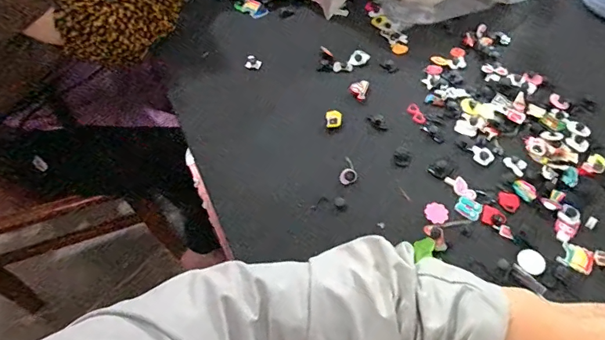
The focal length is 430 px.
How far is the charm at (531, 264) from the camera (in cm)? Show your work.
Opposite edges: (516, 262), (546, 262)
True size ≈ 3.0 cm
Apparent size = 546 - 516 = 30 px
Distance from the camera = focal length × true size / apparent size = 430 × 3.0 / 30 = 43.0 cm
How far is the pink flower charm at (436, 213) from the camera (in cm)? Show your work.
Opposite edges: (423, 213), (449, 213)
True size ≈ 2.8 cm
Apparent size = 449 - 423 = 26 px
Distance from the camera = focal length × true size / apparent size = 430 × 2.8 / 26 = 46.3 cm
